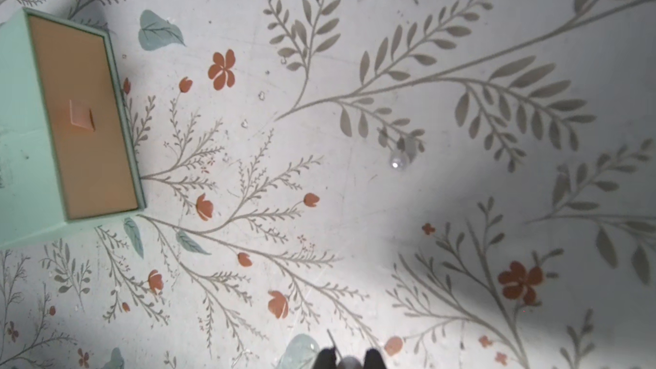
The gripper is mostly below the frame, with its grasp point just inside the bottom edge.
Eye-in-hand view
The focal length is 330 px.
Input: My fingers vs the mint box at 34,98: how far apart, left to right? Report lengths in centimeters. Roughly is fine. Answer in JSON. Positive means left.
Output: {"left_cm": 14}
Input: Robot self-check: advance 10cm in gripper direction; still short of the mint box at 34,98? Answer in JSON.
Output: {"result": false}
